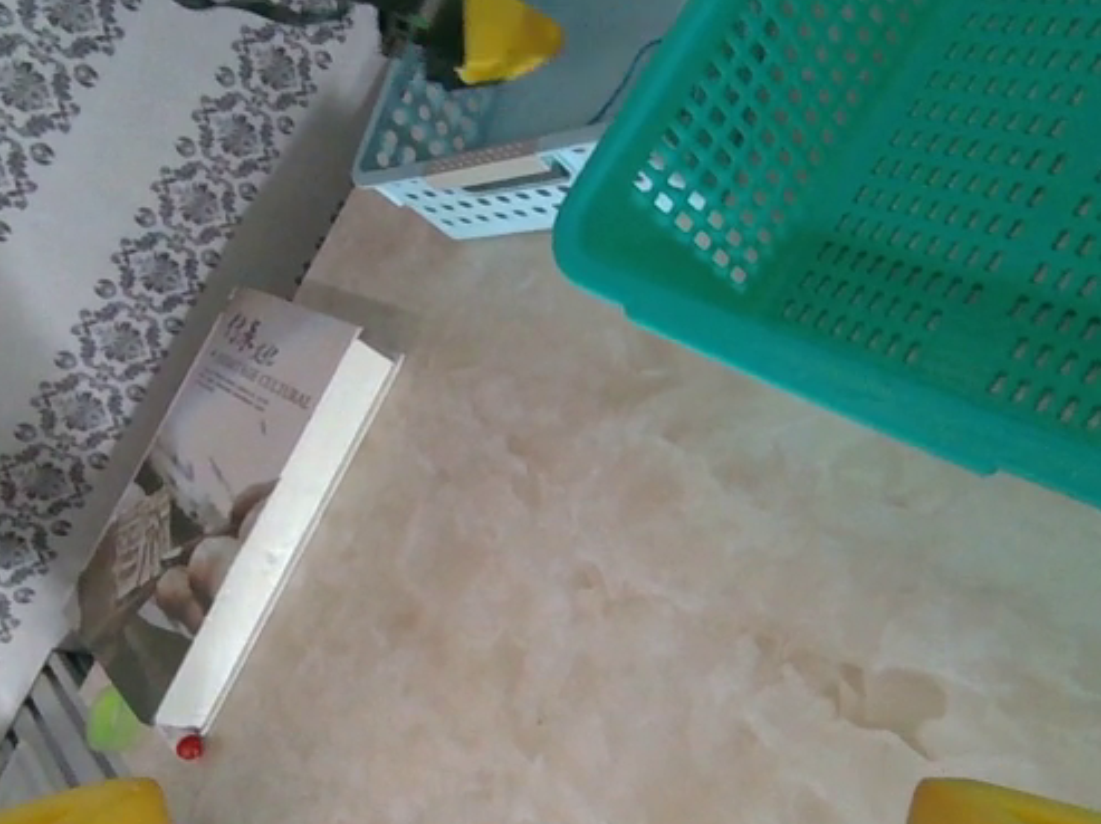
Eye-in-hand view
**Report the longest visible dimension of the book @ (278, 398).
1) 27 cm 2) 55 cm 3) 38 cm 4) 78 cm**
1

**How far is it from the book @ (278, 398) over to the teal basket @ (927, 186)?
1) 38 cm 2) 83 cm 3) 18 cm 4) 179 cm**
1

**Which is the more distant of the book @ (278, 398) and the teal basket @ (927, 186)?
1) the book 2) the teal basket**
1

